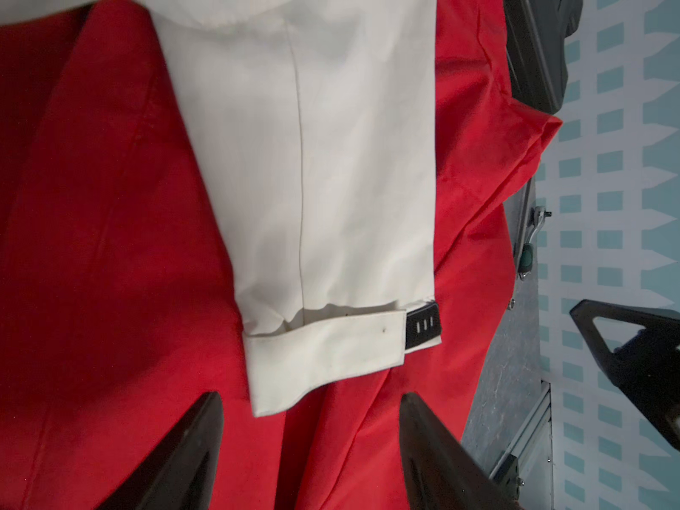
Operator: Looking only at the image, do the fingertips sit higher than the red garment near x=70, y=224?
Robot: no
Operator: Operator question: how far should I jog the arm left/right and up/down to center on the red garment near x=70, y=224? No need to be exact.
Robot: left 80 mm / up 51 mm
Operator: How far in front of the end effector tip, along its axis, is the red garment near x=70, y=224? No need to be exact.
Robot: 27 mm
